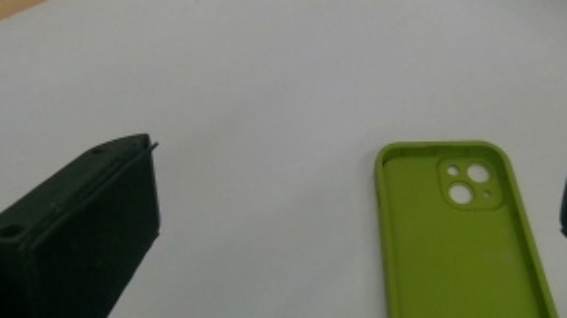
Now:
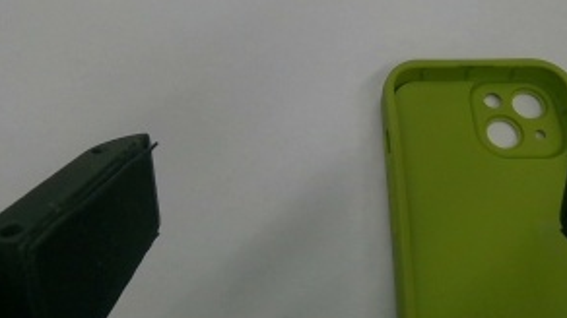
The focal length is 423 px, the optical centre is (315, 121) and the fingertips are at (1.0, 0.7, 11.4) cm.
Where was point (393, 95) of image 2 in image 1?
[381, 167]
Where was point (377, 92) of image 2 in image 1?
[370, 165]
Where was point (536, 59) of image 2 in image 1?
[482, 140]
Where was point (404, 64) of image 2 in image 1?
[389, 146]
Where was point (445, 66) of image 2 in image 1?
[418, 147]
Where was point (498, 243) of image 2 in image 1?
[458, 270]
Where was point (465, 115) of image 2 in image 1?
[433, 180]
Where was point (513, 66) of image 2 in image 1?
[466, 146]
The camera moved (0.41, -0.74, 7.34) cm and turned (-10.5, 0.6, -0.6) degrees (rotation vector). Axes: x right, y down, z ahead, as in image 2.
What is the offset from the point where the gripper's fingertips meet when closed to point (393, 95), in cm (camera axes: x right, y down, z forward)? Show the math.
Same point in image 1: (381, 167)
Lens distortion: small
With the camera's turn undone = (381, 167) rotated by (10.5, -0.6, 0.6) degrees = (376, 90)
Shift in x = 376 - 393 = -17 px
Pixels from centre = 376 - 315 = 61 px
Depth = (focal length * move right - pixels from centre * move ahead) / shift = (423 * 0.41 - 61 * 7.34) / (-17) = (173.43 - 447.74) / (-17) = -274.31 / (-17) = 16.1 cm
Right of the camera = (x - centre x) * depth / focal length = (393 - 315) * 16.1 / 423 = 3.0 cm
Down from the camera = (y - centre y) * depth / focal length = (95 - 121) * 16.1 / 423 = -1.0 cm
From the fingertips = (right, down, depth) - fingertips = (3.0, -1.0, 16.1) - (1.0, 0.7, 11.4) = (2.0, -1.7, 4.7) cm
Would the fingertips close on that exact spot? no
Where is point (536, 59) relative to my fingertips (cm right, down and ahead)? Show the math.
Same point in image 1: (482, 140)
Lens distortion: small
With the camera's turn undone = (482, 140) rotated by (10.5, -0.6, 0.6) degrees = (478, 64)
Shift in x = 478 - 536 = -58 px
Pixels from centre = 478 - 315 = 163 px
Depth = (focal length * move right - pixels from centre * move ahead) / shift = (423 * 0.41 - 163 * 7.34) / (-58) = (173.43 - 1196.42) / (-58) = -1022.99 / (-58) = 17.6 cm
Right of the camera = (x - centre x) * depth / focal length = (536 - 315) * 17.6 / 423 = 9.2 cm
Down from the camera = (y - centre y) * depth / focal length = (59 - 121) * 17.6 / 423 = -2.6 cm
From the fingertips = (right, down, depth) - fingertips = (9.2, -2.6, 17.6) - (1.0, 0.7, 11.4) = (8.2, -3.3, 6.2) cm
Would the fingertips close on that exact spot? no
